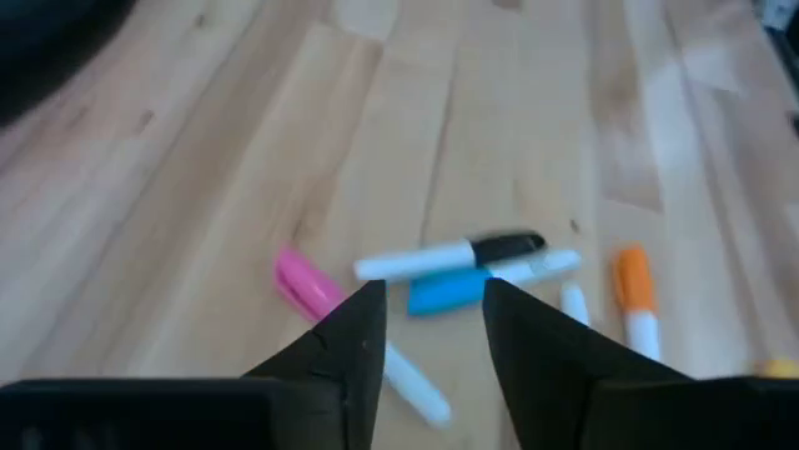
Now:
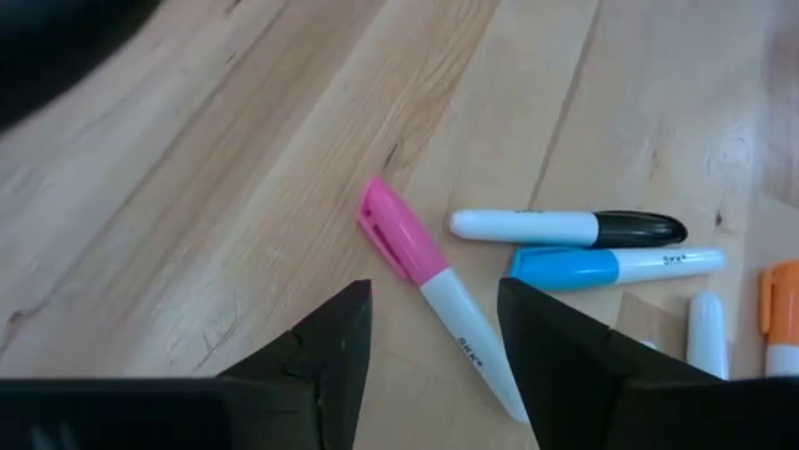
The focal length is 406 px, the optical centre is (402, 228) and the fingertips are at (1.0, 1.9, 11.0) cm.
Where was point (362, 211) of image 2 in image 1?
[278, 280]
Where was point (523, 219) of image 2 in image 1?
[414, 258]
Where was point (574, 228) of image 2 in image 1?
[456, 257]
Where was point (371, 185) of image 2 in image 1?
[282, 258]
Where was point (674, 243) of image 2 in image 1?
[538, 251]
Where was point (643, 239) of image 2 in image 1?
[513, 253]
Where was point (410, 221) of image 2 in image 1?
[320, 280]
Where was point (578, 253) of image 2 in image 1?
[462, 275]
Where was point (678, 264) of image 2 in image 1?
[542, 268]
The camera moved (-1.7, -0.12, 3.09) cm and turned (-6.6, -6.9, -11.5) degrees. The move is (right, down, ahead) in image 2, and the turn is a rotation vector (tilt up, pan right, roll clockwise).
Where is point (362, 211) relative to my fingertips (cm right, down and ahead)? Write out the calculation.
Match in image 1: (278, 280)
Lens distortion: small
Without the rotation = (278, 280) rotated by (6.6, 6.9, 11.5) degrees = (327, 212)
Shift in x = 327 - 362 = -35 px
Pixels from centre = 327 - 402 = -75 px
Depth = (focal length * move right - pixels from centre * move ahead) / shift = (406 * (-1.7) - (-75) * 3.09) / (-35) = (-690.2 - (-231.75)) / (-35) = -458.45 / (-35) = 13.1 cm
Right of the camera = (x - centre x) * depth / focal length = (362 - 402) * 13.1 / 406 = -1.3 cm
Down from the camera = (y - centre y) * depth / focal length = (211 - 228) * 13.1 / 406 = -0.5 cm
Offset = (right, down, depth) - fingertips = (-1.3, -0.5, 13.1) - (1.0, 1.9, 11.0) = (-2.3, -2.4, 2.1) cm
Between the fingers? no
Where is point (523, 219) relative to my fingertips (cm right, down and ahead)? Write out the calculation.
Match in image 1: (414, 258)
Lens distortion: small
Without the rotation = (414, 258) rotated by (6.6, 6.9, 11.5) degrees = (461, 218)
Shift in x = 461 - 523 = -62 px
Pixels from centre = 461 - 402 = 59 px
Depth = (focal length * move right - pixels from centre * move ahead) / shift = (406 * (-1.7) - 59 * 3.09) / (-62) = (-690.2 - 182.31) / (-62) = -872.51 / (-62) = 14.1 cm
Right of the camera = (x - centre x) * depth / focal length = (523 - 402) * 14.1 / 406 = 4.2 cm
Down from the camera = (y - centre y) * depth / focal length = (219 - 228) * 14.1 / 406 = -0.3 cm
Offset = (right, down, depth) - fingertips = (4.2, -0.3, 14.1) - (1.0, 1.9, 11.0) = (3.2, -2.2, 3.1) cm
Between the fingers? no
